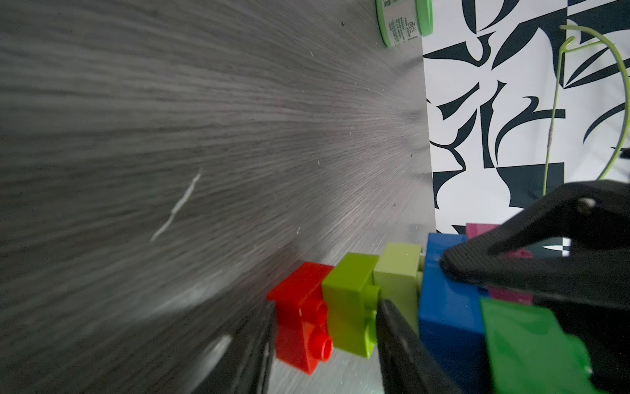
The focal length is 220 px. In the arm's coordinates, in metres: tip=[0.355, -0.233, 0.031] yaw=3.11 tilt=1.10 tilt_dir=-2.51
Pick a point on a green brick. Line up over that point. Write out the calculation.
Green brick: at (351, 292)
Going straight down, the gripper lands at: (317, 316)
Offset right in the image ≈ -0.002 m
Offset up in the image ≈ 0.013 m
Image right, in the arm's axes = (cos(yaw), sin(yaw)) = (cos(3.11), sin(3.11)) = (-1.000, 0.032)
Image up, in the arm's axes = (-sin(yaw), cos(yaw)) = (-0.032, -1.000)
Move = offset right · image right + offset up · image up = -0.002 · (-1.000, 0.032) + 0.013 · (-0.032, -1.000) = (0.002, -0.013) m
New position = tip + move = (0.355, -0.233) + (0.002, -0.013) = (0.357, -0.246) m
Distance to move = √(0.002² + (-0.013)²) = 0.013 m
Lined up before moving (within 0.02 m)? 0.013 < 0.02, so yes
